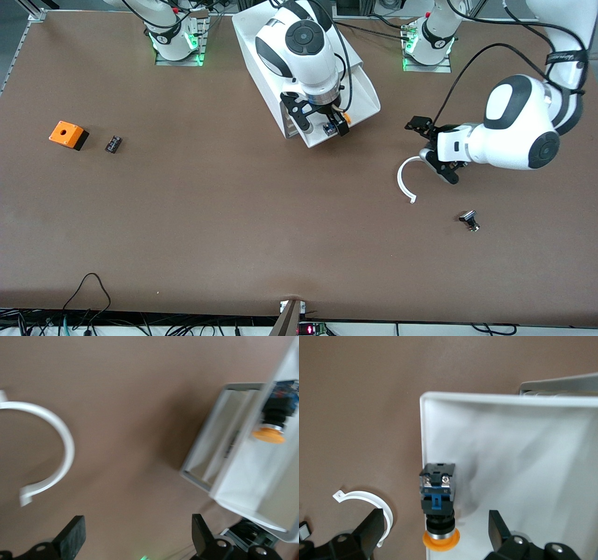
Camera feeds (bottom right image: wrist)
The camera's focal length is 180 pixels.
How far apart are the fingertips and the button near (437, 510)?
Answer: 0.5 centimetres
